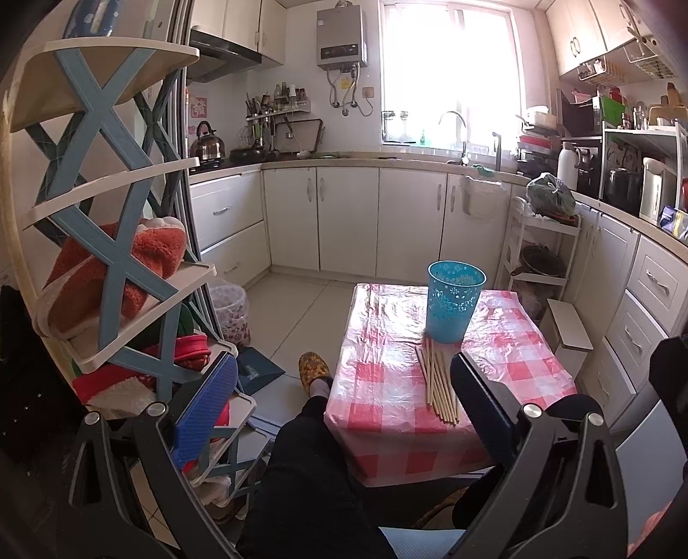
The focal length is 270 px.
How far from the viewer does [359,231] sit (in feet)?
4.98

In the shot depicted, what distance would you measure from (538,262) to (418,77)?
1.54m

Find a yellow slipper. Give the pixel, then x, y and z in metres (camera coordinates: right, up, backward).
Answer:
[315, 371], at (-0.084, -0.288, -0.797)

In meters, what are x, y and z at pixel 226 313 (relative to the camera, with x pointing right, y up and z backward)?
(-0.471, -0.139, -1.001)

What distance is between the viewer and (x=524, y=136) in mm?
1181

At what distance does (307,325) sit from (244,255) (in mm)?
632

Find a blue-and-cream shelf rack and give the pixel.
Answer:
(103, 241)

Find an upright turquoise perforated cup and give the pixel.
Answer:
(454, 306)

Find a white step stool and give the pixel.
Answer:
(568, 331)

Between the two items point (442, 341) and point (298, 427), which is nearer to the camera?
point (298, 427)

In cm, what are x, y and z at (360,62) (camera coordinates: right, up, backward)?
(13.3, 154.6, -141.1)

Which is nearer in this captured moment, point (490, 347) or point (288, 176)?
point (490, 347)

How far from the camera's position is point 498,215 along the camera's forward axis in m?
1.22

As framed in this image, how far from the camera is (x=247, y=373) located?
891 mm

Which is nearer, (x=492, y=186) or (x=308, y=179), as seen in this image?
(x=492, y=186)

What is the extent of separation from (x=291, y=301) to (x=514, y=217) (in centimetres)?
127.0

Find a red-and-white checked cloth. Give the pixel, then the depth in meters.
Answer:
(387, 366), 0.392 meters

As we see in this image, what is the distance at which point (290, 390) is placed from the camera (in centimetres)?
85.3

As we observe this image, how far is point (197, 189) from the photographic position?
104.7 cm

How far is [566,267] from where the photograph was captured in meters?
1.01

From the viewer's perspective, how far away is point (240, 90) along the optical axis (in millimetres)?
1690

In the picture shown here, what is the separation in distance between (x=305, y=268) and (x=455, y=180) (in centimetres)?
108.1
